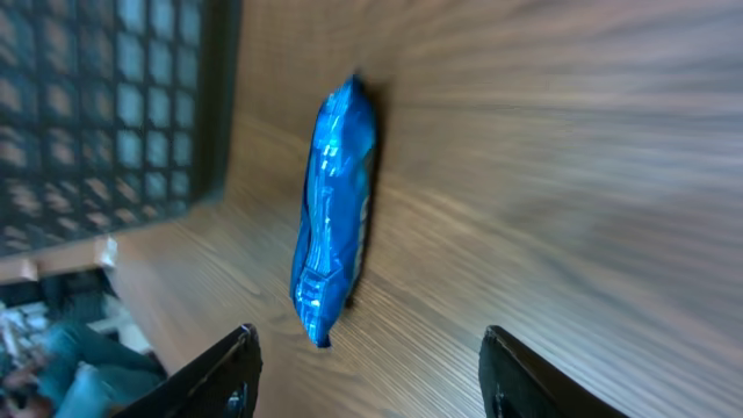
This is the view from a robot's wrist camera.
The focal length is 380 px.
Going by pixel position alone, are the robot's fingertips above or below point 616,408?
above

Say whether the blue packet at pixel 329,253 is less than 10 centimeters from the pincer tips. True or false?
false

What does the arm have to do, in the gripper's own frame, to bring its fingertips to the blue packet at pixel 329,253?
left by 2.8 centimeters, down by 6.5 centimeters and forward by 15.0 centimeters

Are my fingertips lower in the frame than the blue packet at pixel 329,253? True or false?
true

